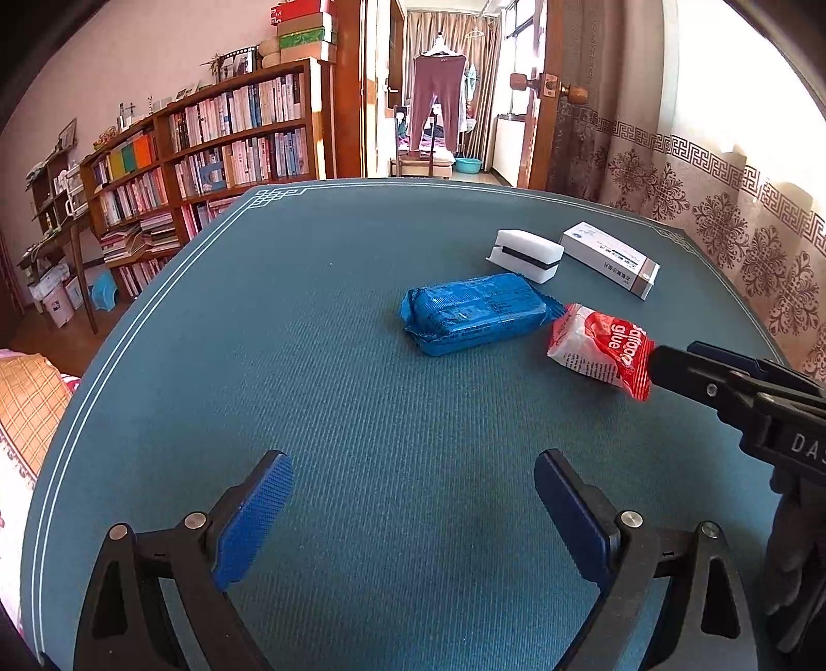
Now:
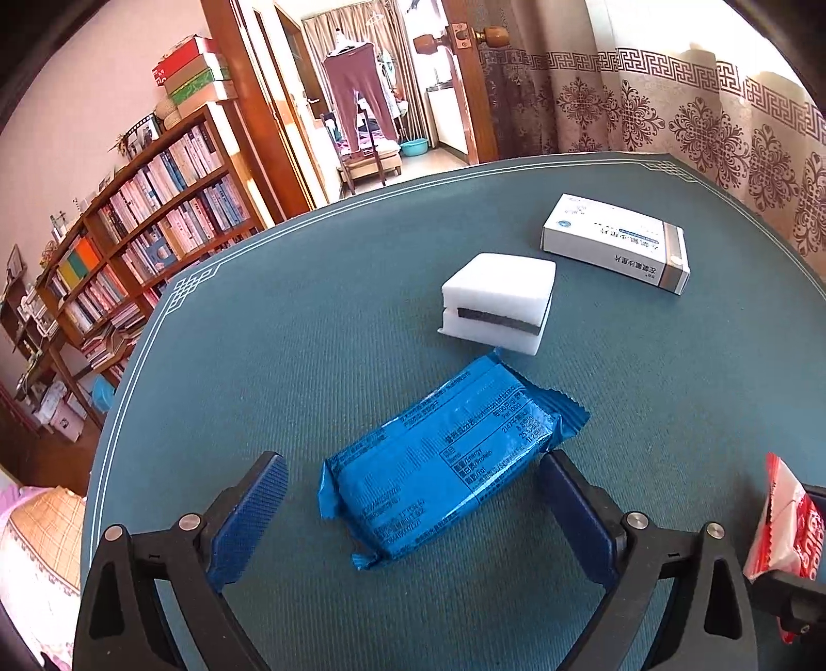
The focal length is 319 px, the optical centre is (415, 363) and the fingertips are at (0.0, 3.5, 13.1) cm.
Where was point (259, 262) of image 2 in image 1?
[343, 199]
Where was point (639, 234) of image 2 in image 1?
[625, 256]
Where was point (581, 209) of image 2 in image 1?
[591, 232]
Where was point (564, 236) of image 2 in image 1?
[574, 242]
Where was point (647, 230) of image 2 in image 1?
[632, 256]
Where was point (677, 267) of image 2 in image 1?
[645, 279]
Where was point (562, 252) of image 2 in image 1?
[571, 252]
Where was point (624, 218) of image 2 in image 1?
[619, 246]
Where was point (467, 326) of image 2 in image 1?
[505, 258]
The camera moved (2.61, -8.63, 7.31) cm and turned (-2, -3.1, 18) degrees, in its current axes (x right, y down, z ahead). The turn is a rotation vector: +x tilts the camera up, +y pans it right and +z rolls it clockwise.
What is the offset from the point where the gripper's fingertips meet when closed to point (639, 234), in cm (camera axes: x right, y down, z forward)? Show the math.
In image 1: (625, 256)
Lens distortion: too large to triangulate
Depth: about 15.8 cm
Right of the camera: about 14.6 cm
Down from the camera: about -8.5 cm
Offset = (right, down, depth) - fingertips = (14.6, -8.5, 15.8) - (0.0, 3.5, 13.1) = (14.6, -12.0, 2.7) cm
Is that point where the fingertips would close? no
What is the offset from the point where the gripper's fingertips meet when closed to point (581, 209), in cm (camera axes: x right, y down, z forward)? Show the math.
In image 1: (591, 232)
Lens distortion: too large to triangulate
Depth: about 18.5 cm
Right of the camera: about 11.7 cm
Down from the camera: about -10.9 cm
Offset = (right, down, depth) - fingertips = (11.7, -10.9, 18.5) - (0.0, 3.5, 13.1) = (11.7, -14.4, 5.4) cm
Is that point where the fingertips would close? no
